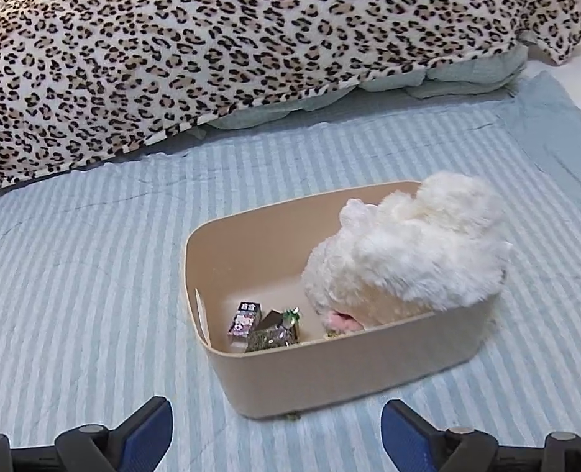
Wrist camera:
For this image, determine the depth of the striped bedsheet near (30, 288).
595 millimeters.
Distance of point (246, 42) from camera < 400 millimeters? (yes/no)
No.
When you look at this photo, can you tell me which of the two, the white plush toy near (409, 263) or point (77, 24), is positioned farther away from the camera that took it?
Point (77, 24).
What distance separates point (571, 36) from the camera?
787 millimeters.
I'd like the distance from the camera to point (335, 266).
427 millimeters.
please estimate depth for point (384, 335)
373 millimeters.
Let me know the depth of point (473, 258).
382 millimeters.
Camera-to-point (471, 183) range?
400 millimeters.
